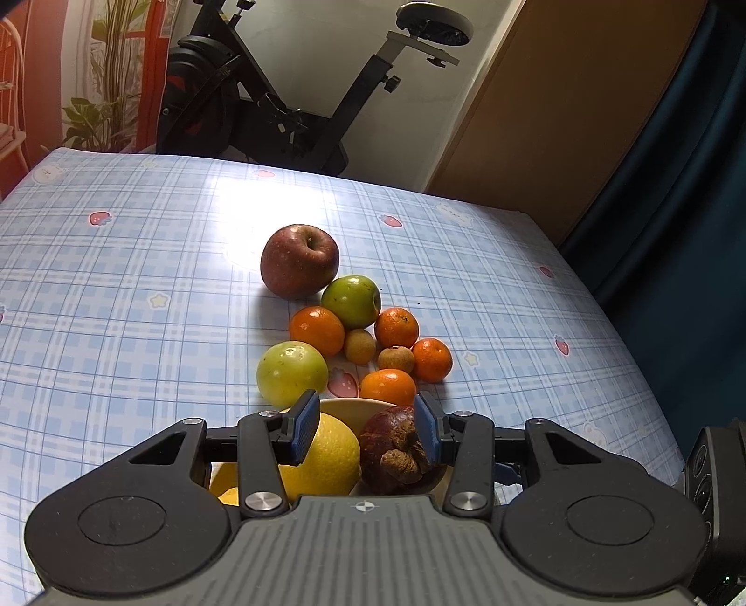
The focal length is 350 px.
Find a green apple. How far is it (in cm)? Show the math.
Position in the image: (291, 367)
Endpoints: (257, 386), (323, 358)
Apparent span = √((323 − 257)² + (386 − 358)²) = 72 px
True span ≈ 4.8 cm
Depth = focal length × true span / apparent span = 350 × 4.8 / 72 = 23.3 cm
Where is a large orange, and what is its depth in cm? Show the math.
Position in the image: (397, 327)
Endpoints: (374, 327), (418, 327)
Apparent span = 418 − 374 = 44 px
True span ≈ 3.7 cm
Depth = focal length × true span / apparent span = 350 × 3.7 / 44 = 29.4 cm
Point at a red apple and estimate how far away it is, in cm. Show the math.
Position in the image: (299, 264)
Endpoints: (260, 261), (339, 261)
Apparent span = 339 − 260 = 79 px
True span ≈ 6.4 cm
Depth = focal length × true span / apparent span = 350 × 6.4 / 79 = 28.4 cm
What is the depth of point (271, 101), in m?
0.713
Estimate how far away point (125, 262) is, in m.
0.260
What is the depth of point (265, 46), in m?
0.975
